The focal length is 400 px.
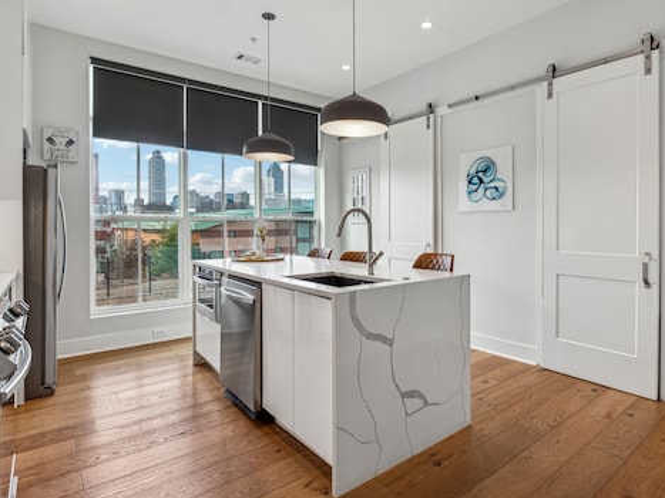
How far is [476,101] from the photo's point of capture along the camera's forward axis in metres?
3.79

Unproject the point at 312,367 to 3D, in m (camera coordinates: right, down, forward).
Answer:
(-0.09, 0.58, 1.99)

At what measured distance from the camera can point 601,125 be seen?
2.85 meters

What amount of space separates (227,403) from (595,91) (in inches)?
141

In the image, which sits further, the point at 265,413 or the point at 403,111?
the point at 403,111

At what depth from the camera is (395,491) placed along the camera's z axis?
6.11 ft

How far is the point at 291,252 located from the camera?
5.60 m

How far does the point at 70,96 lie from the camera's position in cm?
389

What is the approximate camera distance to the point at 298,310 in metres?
2.09

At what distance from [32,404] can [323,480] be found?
7.32ft

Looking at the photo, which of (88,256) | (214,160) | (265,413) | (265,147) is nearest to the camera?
(265,413)

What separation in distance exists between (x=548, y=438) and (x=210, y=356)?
2442 mm

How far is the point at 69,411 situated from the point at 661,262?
4.14 meters

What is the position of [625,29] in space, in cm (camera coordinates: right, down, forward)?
(219, -164, 273)

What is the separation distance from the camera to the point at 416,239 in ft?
14.8

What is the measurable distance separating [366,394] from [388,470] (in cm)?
44

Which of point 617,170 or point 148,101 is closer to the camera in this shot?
point 617,170

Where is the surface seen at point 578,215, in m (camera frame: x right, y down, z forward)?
(1.98, -0.27, 3.02)

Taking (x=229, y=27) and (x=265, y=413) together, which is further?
(x=229, y=27)

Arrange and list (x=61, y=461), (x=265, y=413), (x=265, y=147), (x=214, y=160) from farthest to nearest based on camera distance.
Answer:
(x=214, y=160) > (x=265, y=147) > (x=265, y=413) > (x=61, y=461)

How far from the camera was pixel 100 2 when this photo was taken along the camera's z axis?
3351 millimetres

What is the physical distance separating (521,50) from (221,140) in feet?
11.0

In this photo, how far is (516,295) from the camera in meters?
3.55
